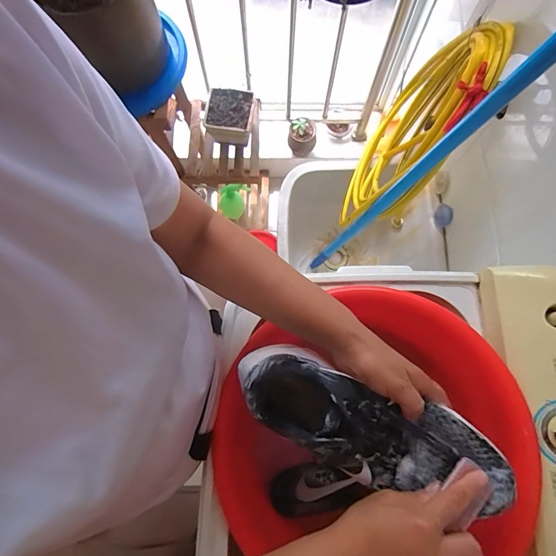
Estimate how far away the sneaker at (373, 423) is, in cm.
38.8
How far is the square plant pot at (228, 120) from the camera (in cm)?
98.5
